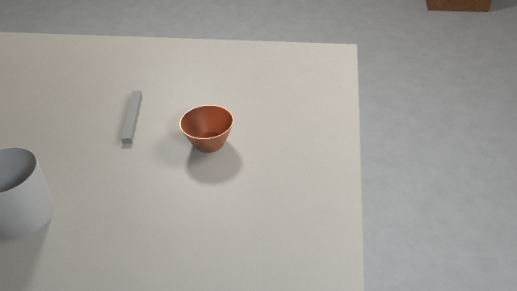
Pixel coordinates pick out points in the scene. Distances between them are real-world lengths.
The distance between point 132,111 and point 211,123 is 0.172 m.
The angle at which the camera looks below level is 42 degrees.
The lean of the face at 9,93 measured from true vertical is 90 degrees.
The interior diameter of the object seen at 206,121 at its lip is 0.096 m.
